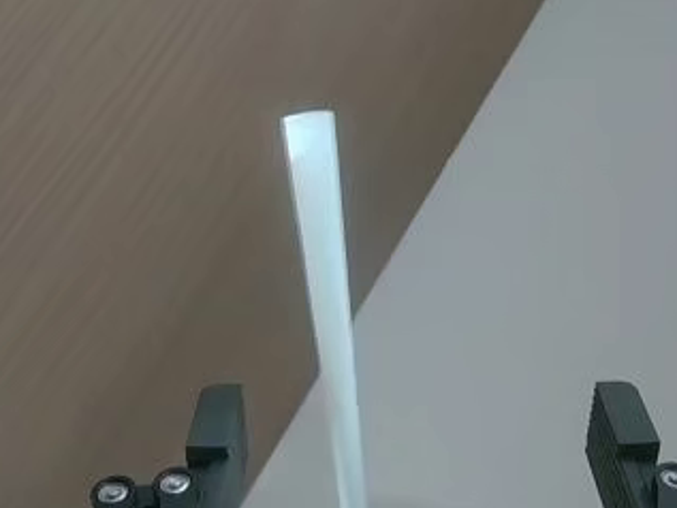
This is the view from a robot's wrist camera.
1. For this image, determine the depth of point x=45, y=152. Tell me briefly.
Close to 42.5 cm.
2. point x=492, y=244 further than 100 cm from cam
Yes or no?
No
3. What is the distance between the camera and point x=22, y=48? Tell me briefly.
Approximately 38.5 cm.
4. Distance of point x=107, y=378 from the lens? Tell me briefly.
Looks like 55.6 cm.
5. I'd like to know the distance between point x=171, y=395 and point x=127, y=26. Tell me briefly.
About 30.3 cm apart.
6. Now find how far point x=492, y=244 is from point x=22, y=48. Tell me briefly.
Looks like 54.6 cm.
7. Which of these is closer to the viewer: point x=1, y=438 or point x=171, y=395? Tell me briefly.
Point x=1, y=438.
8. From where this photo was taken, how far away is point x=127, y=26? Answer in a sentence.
It's 42.9 cm away.
